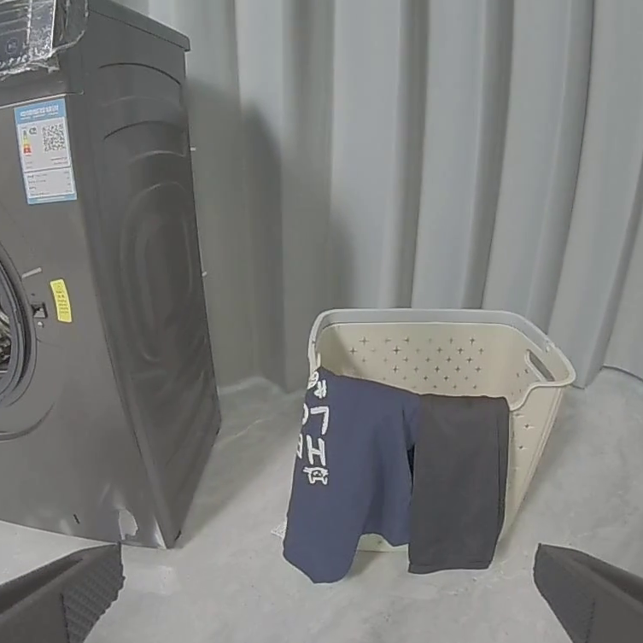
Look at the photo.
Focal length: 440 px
Which side should I shove the dark garment at x=461, y=462 from, left or right, so it slides out of the frame across the more distant side edge?

Right

Which way, left or right, is the wrong direction to pan the camera to centre the dark garment at x=461, y=462?

Left

